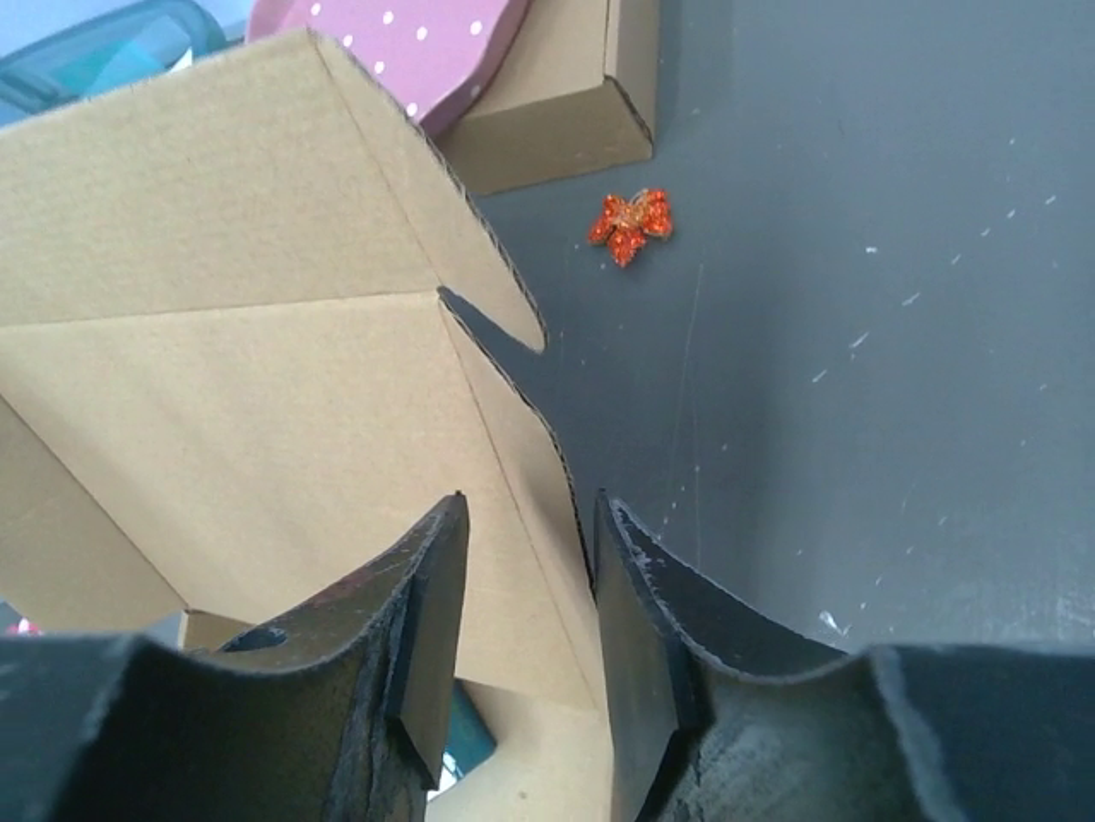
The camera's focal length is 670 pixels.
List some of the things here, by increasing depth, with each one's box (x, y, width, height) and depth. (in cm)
- small cardboard box: [438, 0, 222, 194]; 31.3 cm
- pink polka dot object: [246, 0, 284, 137]; 34.3 cm
- orange glitter flower: [589, 188, 85, 79]; 34.7 cm
- teal object: [0, 0, 228, 116]; 49.5 cm

